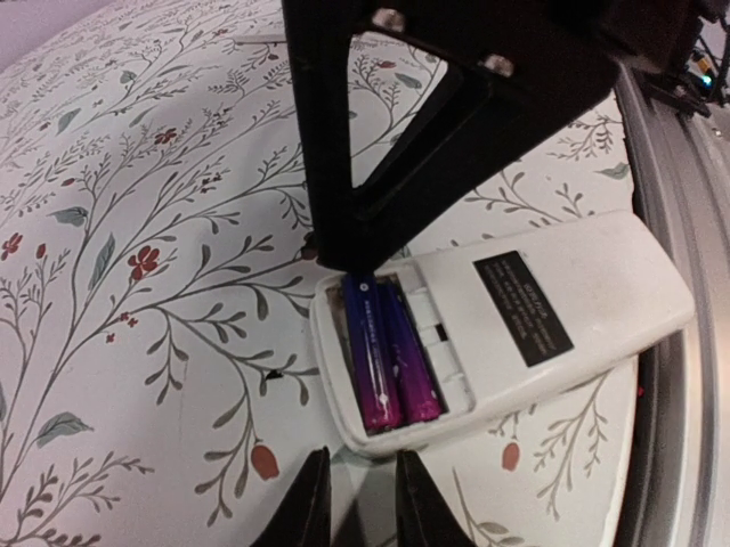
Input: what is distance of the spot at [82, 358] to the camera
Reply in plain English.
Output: It's 114 mm away.
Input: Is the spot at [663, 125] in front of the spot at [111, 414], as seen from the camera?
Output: no
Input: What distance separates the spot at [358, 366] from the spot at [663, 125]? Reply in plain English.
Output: Around 269 mm.
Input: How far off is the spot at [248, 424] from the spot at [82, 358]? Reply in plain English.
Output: It comes to 70 mm.
